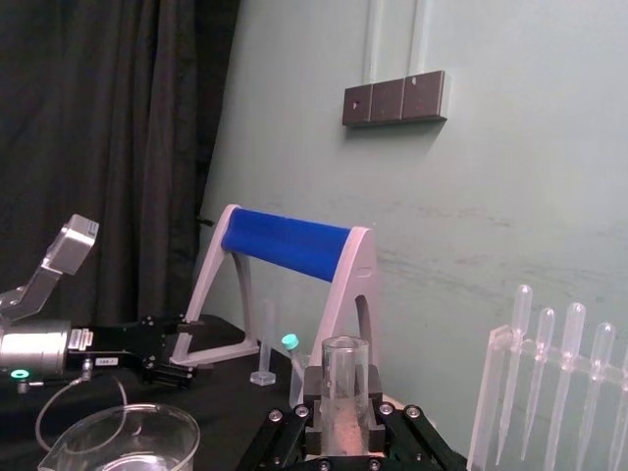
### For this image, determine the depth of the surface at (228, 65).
1.287 metres

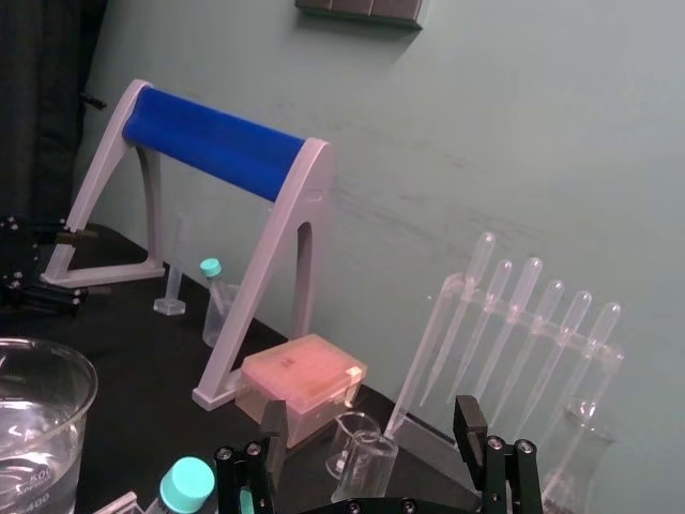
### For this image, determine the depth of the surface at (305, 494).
0.353 metres

